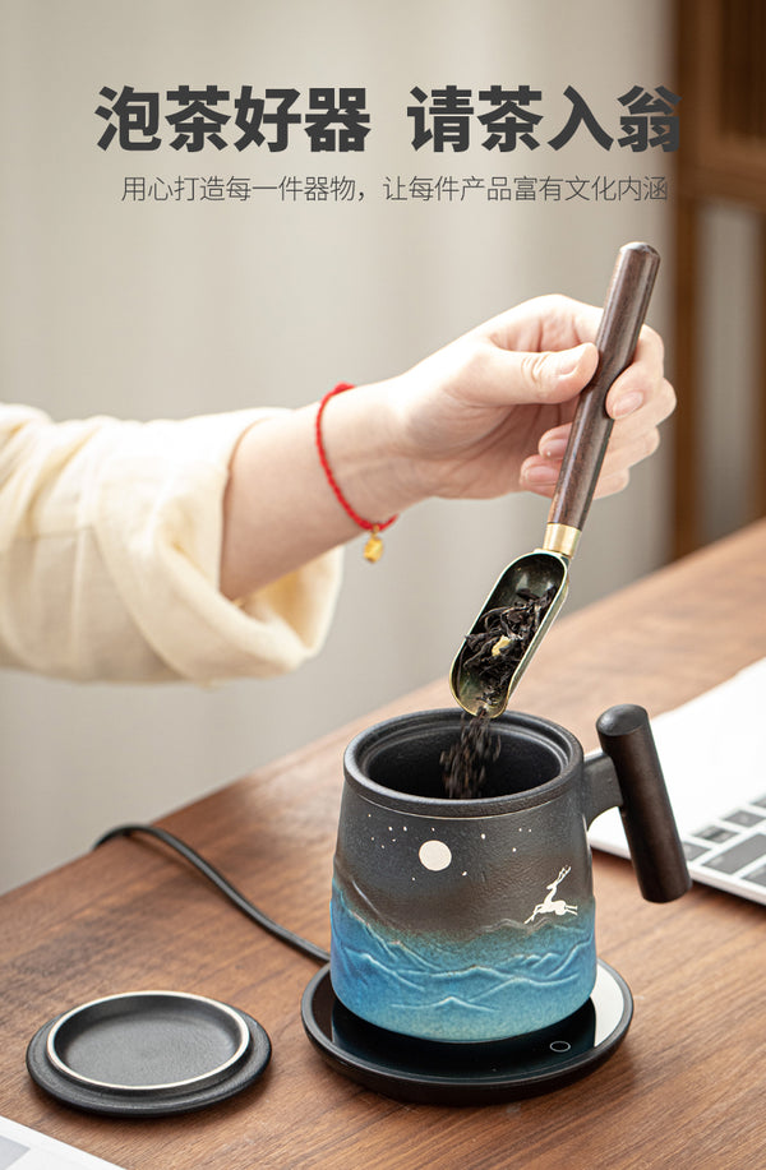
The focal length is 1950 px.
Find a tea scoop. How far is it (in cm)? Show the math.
Pixel: (568, 512)
Endpoints: (480, 711), (653, 248)
Size in pixels = √((653 − 480)² + (711 − 248)²) = 494 px
Physical size ≈ 16.9 cm
Depth = focal length × physical size / size in pixels = 1950 × 16.9 / 494 = 66.7 cm
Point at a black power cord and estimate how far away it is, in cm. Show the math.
Pixel: (221, 886)
Endpoints: (121, 824), (328, 960)
Size in pixels = √((328 − 121)² + (960 − 824)²) = 248 px
Physical size ≈ 9.1 cm
Depth = focal length × physical size / size in pixels = 1950 × 9.1 / 248 = 71.6 cm
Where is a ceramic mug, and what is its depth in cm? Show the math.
Pixel: (487, 873)
Endpoints: (341, 1000), (647, 730)
Size in pixels = √((647 − 341)² + (1000 − 730)²) = 408 px
Physical size ≈ 12.5 cm
Depth = focal length × physical size / size in pixels = 1950 × 12.5 / 408 = 59.7 cm
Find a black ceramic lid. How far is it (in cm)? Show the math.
Pixel: (147, 1053)
Endpoints: (27, 1060), (270, 1048)
Size in pixels = √((270 − 27)² + (1060 − 1048)²) = 243 px
Physical size ≈ 7.8 cm
Depth = focal length × physical size / size in pixels = 1950 × 7.8 / 243 = 62.6 cm
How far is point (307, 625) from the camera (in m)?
0.935
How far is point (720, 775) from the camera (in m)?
0.779
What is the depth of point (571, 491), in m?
0.682
